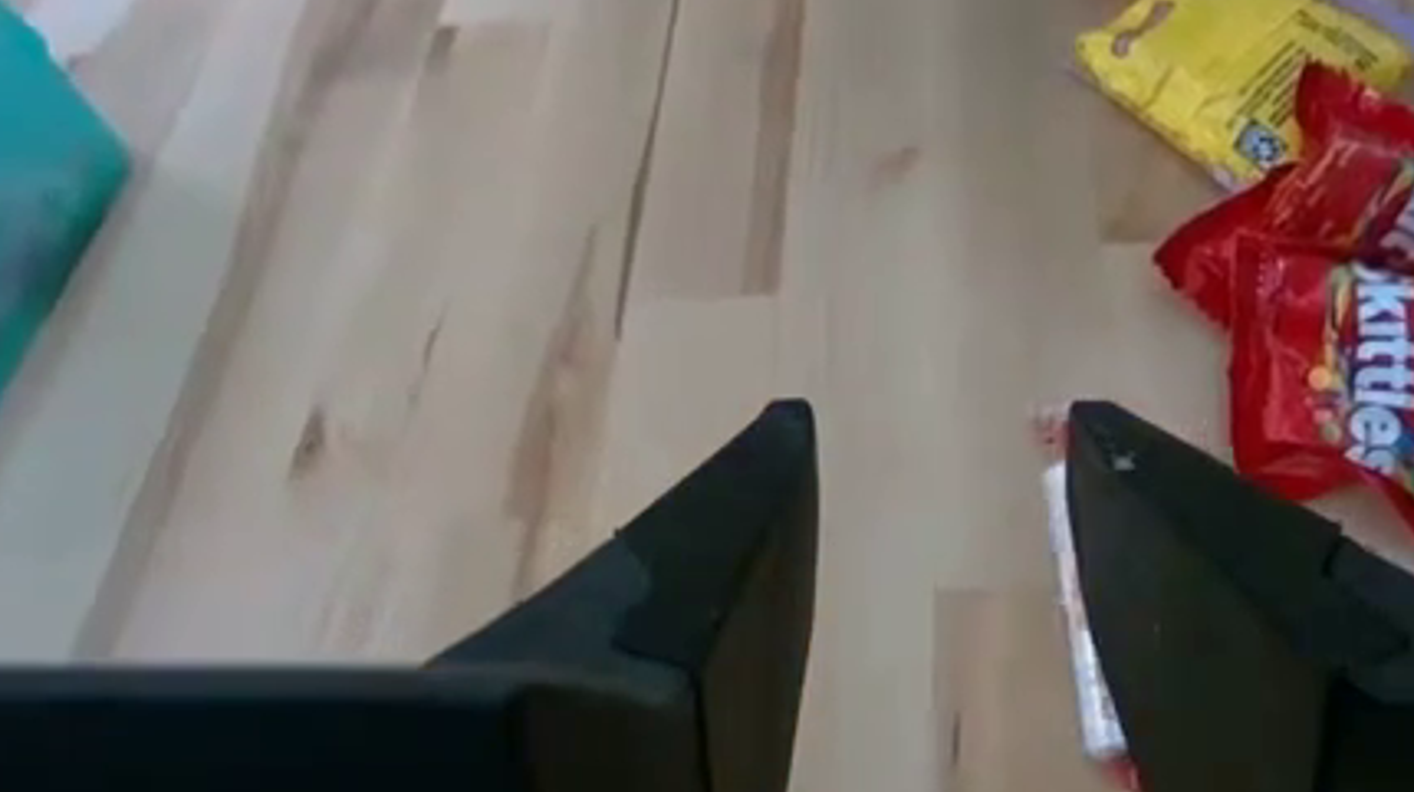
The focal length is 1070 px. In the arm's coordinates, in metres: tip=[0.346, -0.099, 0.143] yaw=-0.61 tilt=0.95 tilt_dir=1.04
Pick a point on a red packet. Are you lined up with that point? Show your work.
Red packet: pixel (1382, 366)
Spot straight below the gripper: (971, 728)
Gap right in the picture ~ 0.097 m
Gap up in the picture ~ 0.069 m
Picture right, in the arm's axes = (cos(yaw), sin(yaw)) = (cos(-0.61), sin(-0.61)) = (0.820, -0.573)
Picture up, in the arm's axes = (-sin(yaw), cos(yaw)) = (0.573, 0.820)
Move = gap right * picture right + gap up * picture up = 0.097 * (0.820, -0.573) + 0.069 * (0.573, 0.820) = (0.119, 0.001) m
Goal = tip + move = (0.346, -0.099) + (0.119, 0.001) = (0.465, -0.098) m
Length of the move = sqrt(0.119**2 + 0.001**2) = 0.119 m
Lined up (within 0.02 m)? 0.119 >= 0.02, so no
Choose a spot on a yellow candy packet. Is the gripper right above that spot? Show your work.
Yellow candy packet: pixel (1201, 54)
Spot straight below the gripper: (971, 728)
Gap right in the picture ~ 0.075 m
Gap up in the picture ~ 0.169 m
Picture right, in the arm's axes = (cos(yaw), sin(yaw)) = (cos(-0.61), sin(-0.61)) = (0.820, -0.573)
Picture up, in the arm's axes = (-sin(yaw), cos(yaw)) = (0.573, 0.820)
Move = gap right * picture right + gap up * picture up = 0.075 * (0.820, -0.573) + 0.169 * (0.573, 0.820) = (0.158, 0.096) m
Goal = tip + move = (0.346, -0.099) + (0.158, 0.096) = (0.504, -0.003) m
Length of the move = sqrt(0.158**2 + 0.096**2) = 0.185 m
Lined up (within 0.02 m)? 0.185 >= 0.02, so no
